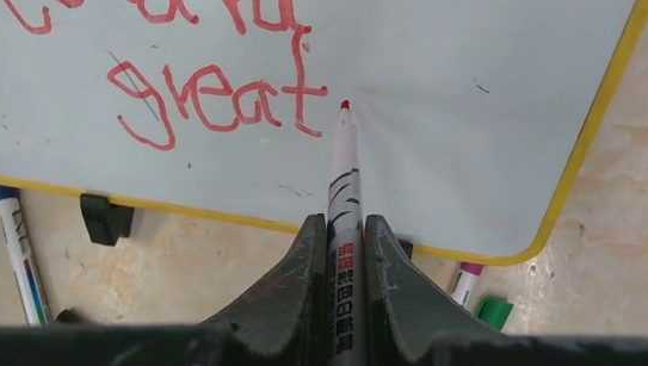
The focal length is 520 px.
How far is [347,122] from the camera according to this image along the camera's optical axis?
187 mm

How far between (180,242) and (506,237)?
172mm

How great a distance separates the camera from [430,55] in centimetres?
18.3

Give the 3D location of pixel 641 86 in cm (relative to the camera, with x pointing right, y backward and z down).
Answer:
(16.8, -25.7, -5.1)

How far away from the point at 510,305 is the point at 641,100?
0.128m

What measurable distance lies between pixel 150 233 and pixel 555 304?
21.9 centimetres

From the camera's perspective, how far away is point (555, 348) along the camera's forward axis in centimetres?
3.4

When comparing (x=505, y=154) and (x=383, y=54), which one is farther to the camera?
(x=505, y=154)

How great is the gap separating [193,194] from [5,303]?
13.9 cm

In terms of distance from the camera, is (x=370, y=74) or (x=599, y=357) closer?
(x=599, y=357)

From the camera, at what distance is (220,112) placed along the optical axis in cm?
21.9

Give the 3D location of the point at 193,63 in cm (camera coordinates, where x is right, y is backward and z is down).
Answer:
(-5.1, -20.5, -4.7)

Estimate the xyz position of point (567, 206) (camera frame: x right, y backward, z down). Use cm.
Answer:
(12.7, -26.0, 1.2)

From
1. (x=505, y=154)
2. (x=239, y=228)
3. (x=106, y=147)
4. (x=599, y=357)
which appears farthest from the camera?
(x=239, y=228)

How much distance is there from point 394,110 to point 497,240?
8.6 centimetres

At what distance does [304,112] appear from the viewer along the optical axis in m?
0.211

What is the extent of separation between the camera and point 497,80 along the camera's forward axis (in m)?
0.184

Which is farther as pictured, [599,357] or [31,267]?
[31,267]

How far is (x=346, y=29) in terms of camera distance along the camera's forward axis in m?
0.182

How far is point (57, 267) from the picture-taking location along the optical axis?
302 millimetres

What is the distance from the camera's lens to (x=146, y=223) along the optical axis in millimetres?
296

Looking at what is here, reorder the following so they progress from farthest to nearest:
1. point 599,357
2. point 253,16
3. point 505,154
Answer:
point 505,154 → point 253,16 → point 599,357
